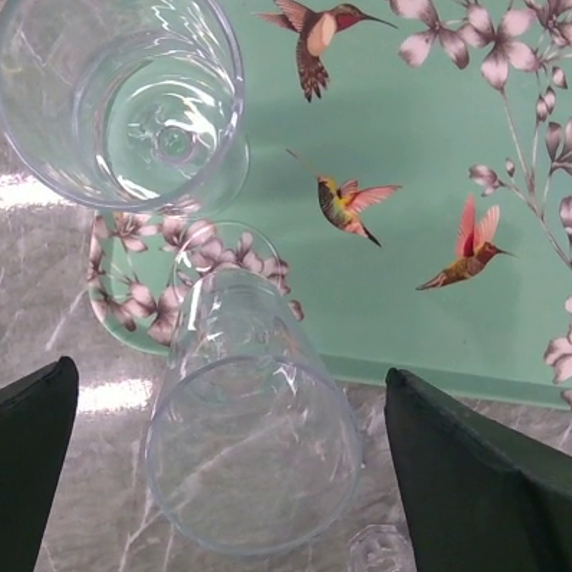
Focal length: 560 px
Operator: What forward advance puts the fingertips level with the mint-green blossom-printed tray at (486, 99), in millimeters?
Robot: 242mm
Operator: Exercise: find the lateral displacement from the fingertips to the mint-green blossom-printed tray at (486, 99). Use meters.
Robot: Right: 0.148m
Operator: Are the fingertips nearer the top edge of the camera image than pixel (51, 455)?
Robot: Yes
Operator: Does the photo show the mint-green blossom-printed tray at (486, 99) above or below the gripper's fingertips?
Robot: Above
